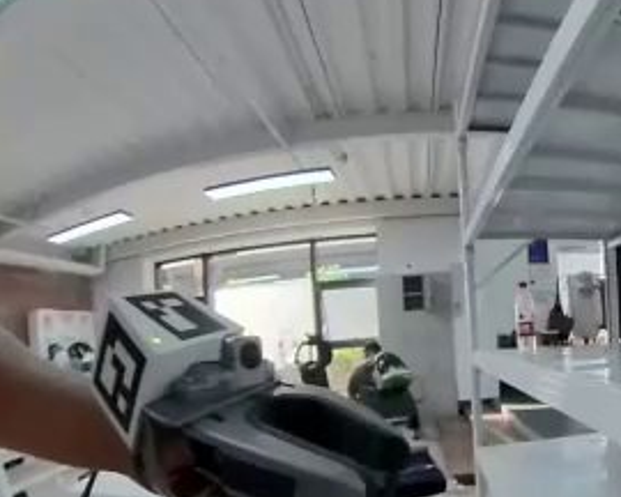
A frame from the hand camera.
Question: what is distance of pixel (431, 419) to the camera
Answer: Around 11.4 ft.

Question: Estimate how far from the lens pixel (445, 63) is.
Answer: Around 7.3 ft.

Question: How far does the camera sit from pixel (566, 320)?
Answer: Around 11.2 ft.

Question: From the camera's point of view, is pixel (242, 277) more than 7 ft away? Yes or no?
Answer: Yes.

Question: How far is pixel (389, 293) from me, looking through this camera?
Answer: Around 13.4 ft.

Question: Could you estimate how far pixel (288, 240) is from the camera?
Answer: Around 17.1 ft.

Question: Is it more than 2 ft from the camera to pixel (530, 327)? Yes or no?
Answer: Yes.

